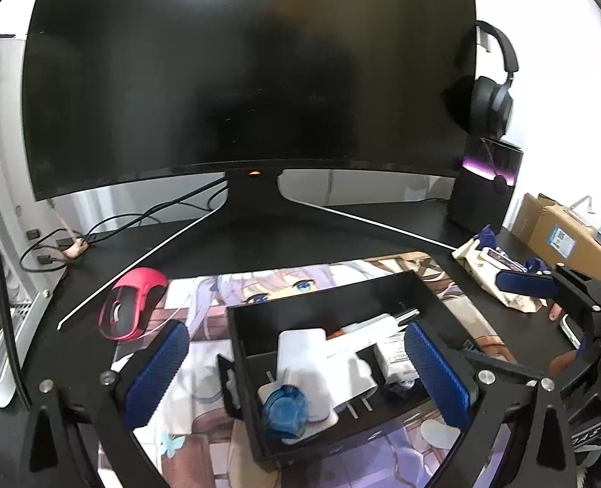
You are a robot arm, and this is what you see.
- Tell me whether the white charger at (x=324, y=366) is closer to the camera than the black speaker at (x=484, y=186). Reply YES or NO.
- YES
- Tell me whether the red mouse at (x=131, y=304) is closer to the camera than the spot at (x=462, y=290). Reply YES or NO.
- YES
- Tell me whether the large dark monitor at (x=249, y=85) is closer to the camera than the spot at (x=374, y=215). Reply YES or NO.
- YES
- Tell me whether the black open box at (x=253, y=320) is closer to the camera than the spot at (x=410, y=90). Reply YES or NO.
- YES
